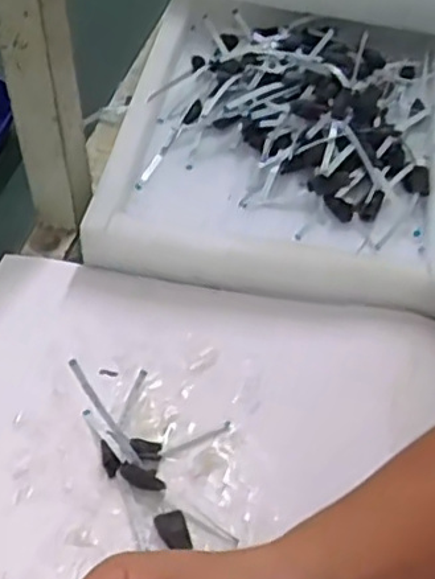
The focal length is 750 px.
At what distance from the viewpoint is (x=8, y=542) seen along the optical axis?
46.5cm

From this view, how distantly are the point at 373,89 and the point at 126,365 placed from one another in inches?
13.46

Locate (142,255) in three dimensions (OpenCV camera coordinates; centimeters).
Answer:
(-6.0, -2.6, 59.2)

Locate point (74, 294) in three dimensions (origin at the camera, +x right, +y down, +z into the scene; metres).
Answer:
(-0.115, 0.004, 0.597)

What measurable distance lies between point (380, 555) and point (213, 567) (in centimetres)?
9.0

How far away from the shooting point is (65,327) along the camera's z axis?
57.4 centimetres

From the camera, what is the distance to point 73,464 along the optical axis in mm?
504

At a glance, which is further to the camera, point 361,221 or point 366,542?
point 361,221

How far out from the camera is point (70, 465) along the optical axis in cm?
50.3

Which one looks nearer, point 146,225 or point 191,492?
point 191,492

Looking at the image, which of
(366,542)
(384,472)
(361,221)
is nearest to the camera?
(366,542)

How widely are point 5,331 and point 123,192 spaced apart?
0.15 m

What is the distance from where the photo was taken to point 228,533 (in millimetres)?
470

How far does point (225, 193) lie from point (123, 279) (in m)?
0.11

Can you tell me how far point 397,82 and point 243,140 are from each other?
0.15 metres

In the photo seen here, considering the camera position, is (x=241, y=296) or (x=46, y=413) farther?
(x=241, y=296)

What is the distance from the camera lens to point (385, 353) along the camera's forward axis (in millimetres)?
559

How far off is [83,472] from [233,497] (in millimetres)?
103

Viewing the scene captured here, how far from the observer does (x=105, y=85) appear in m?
1.42

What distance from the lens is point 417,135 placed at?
70.0 centimetres

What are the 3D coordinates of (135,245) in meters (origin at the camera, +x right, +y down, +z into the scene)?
(-0.064, -0.034, 0.587)

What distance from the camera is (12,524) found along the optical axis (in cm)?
47.2

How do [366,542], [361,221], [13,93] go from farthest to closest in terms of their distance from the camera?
[361,221] > [13,93] > [366,542]
